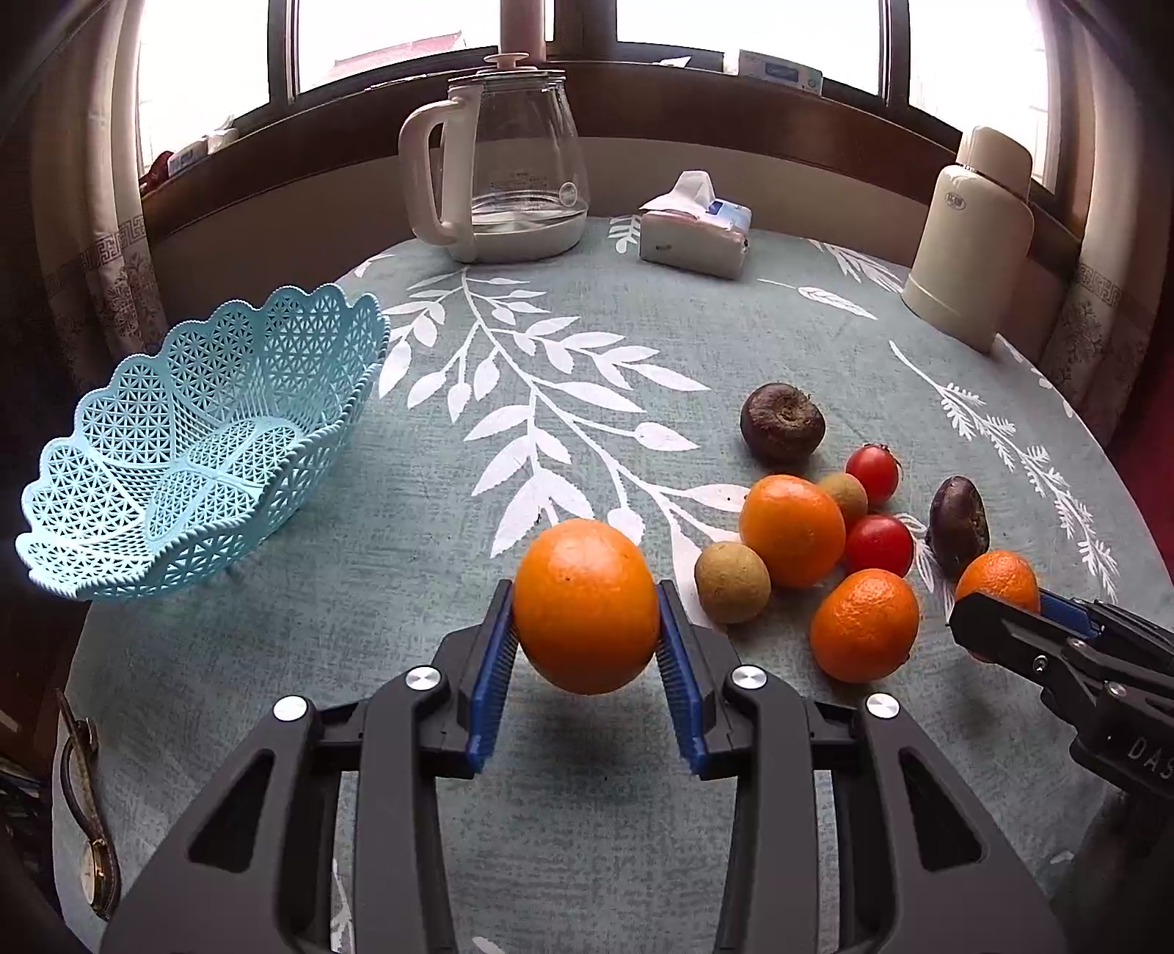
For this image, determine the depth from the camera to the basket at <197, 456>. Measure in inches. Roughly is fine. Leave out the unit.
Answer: 7
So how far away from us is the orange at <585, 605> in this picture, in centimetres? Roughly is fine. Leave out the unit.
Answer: 10
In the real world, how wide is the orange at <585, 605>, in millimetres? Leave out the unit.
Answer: 34
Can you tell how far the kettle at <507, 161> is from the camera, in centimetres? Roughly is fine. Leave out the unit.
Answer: 33
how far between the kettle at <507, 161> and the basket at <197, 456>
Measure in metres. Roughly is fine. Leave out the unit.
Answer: 0.35
